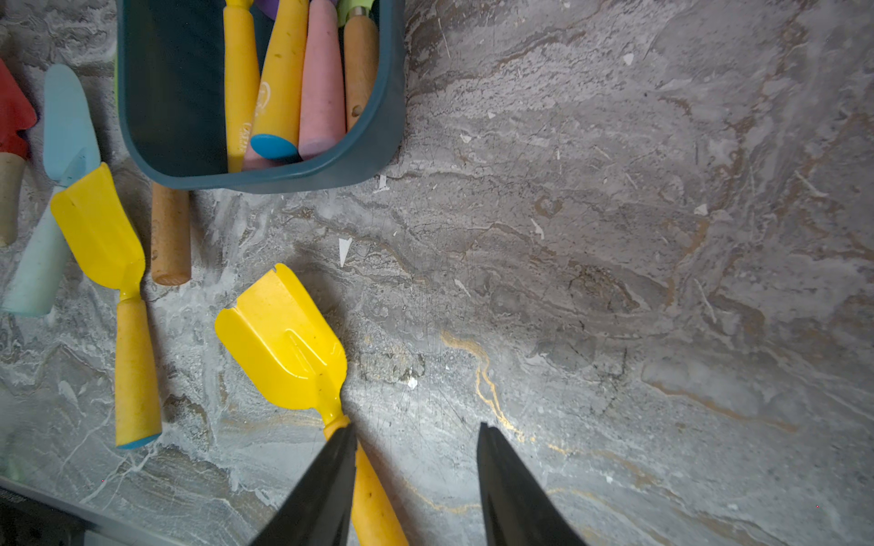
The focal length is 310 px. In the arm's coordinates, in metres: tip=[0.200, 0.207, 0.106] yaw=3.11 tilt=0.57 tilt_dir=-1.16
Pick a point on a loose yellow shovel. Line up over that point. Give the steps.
Loose yellow shovel: pixel (283, 349)
Spot straight below the gripper: (463, 364)
Offset right in the picture ≈ -0.123 m
Offset up in the picture ≈ 0.003 m
Picture right, in the arm's axes = (cos(yaw), sin(yaw)) = (cos(3.11), sin(3.11)) = (-1.000, 0.032)
Picture up, in the arm's axes = (-sin(yaw), cos(yaw)) = (-0.032, -1.000)
Move = offset right × picture right + offset up × picture up = -0.123 × (-1.000, 0.032) + 0.003 × (-0.032, -1.000) = (0.123, -0.007) m
New position = tip + move = (0.200, 0.207) + (0.123, -0.007) = (0.323, 0.200) m
Length of the move = √(0.123² + (-0.007)²) = 0.123 m
Already lined up (within 0.02 m)? 0.123 ≥ 0.02, so no
